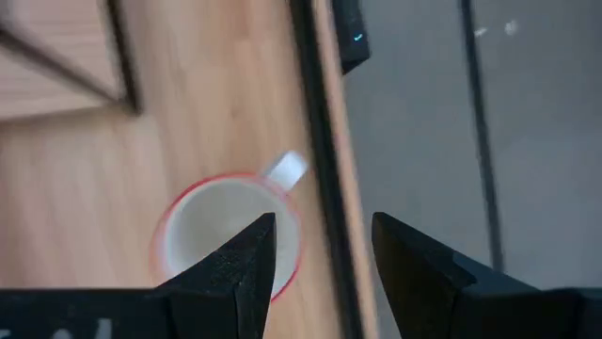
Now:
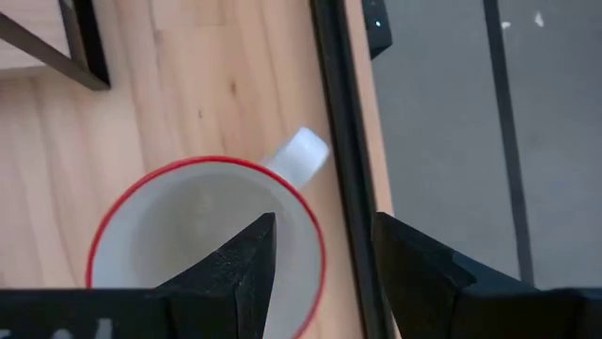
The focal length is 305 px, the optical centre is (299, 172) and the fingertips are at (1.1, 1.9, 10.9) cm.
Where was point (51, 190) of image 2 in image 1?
[97, 197]
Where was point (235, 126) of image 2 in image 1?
[236, 143]
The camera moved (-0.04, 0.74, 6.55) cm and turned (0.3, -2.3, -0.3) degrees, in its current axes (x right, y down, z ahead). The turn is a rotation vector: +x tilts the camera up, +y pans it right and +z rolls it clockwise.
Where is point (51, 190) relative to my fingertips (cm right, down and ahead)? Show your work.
In image 1: (97, 197)
Lens distortion: small
With the camera's turn undone = (97, 197) rotated by (-0.3, 2.3, 0.3) degrees = (114, 197)
Disparity in x = 114 - 51 = 63 px
Pixels from centre = 114 - 299 = -185 px
Depth = (focal length × move right - pixels from centre × move ahead) / disparity = (305 × (-0.04) - (-185) × 6.55) / 63 = (-12.2 - (-1211.75)) / 63 = 1199.55 / 63 = 19.0 cm
Right of the camera ≈ -15.7 cm
Down from the camera ≈ 1.2 cm
Offset = (right, down, depth) - fingertips = (-15.7, 1.2, 19.0) - (1.1, 1.9, 10.9) = (-16.8, -0.7, 8.1) cm
Between the fingers? no
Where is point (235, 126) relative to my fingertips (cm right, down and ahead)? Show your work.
In image 1: (236, 143)
Lens distortion: small
With the camera's turn undone = (236, 143) rotated by (-0.3, 2.3, 0.3) degrees = (249, 145)
Disparity in y = 145 - 126 = 19 px
Pixels from centre = 145 - 172 = -27 px
Depth = (focal length × move down - pixels from centre × move ahead) / disparity = (305 × 0.74 - (-27) × 6.55) / 19 = (225.7 - (-176.85)) / 19 = 402.55 / 19 = 21.2 cm
Right of the camera = (x - centre x) × depth / focal length = (235 - 299) × 21.2 / 305 = -4.4 cm
Down from the camera = (y - centre y) × depth / focal length = (126 - 172) × 21.2 / 305 = -3.2 cm
Offset = (right, down, depth) - fingertips = (-4.4, -3.2, 21.2) - (1.1, 1.9, 10.9) = (-5.5, -5.1, 10.3) cm
Between the fingers? no
